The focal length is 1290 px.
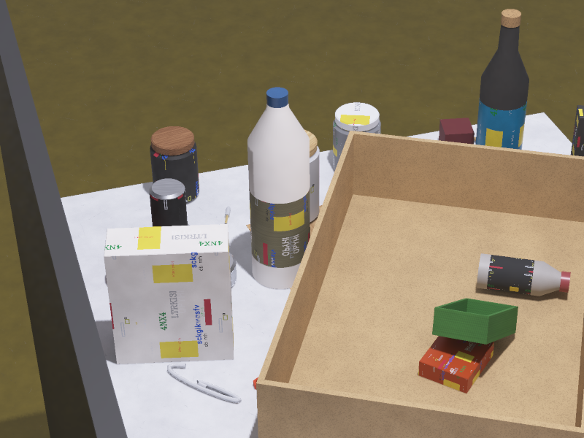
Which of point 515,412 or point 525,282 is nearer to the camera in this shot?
point 515,412

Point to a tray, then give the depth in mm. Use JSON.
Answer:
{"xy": [473, 323], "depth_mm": 1715}

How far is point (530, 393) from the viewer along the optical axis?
172.8cm

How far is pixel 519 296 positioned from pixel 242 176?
0.532 metres

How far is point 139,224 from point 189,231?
13.92 inches

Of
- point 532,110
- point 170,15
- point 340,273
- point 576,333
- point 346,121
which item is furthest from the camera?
point 170,15

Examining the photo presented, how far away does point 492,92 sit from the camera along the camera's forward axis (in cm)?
203.0

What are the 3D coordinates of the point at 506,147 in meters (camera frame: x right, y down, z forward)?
(0.346, -0.116, 2.080)

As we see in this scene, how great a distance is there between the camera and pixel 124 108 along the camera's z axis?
148.16 inches

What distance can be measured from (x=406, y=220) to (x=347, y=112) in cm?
21.1

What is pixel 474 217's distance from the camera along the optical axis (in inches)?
81.01

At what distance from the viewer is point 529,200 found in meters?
2.042

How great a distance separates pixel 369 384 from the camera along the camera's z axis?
1.746 meters

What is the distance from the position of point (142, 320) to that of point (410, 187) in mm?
550

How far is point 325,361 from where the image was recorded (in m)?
1.784

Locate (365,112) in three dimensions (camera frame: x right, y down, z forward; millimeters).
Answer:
(121, -175, 2120)

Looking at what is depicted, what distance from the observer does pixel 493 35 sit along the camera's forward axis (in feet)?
13.459

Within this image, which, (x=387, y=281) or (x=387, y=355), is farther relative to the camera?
(x=387, y=281)
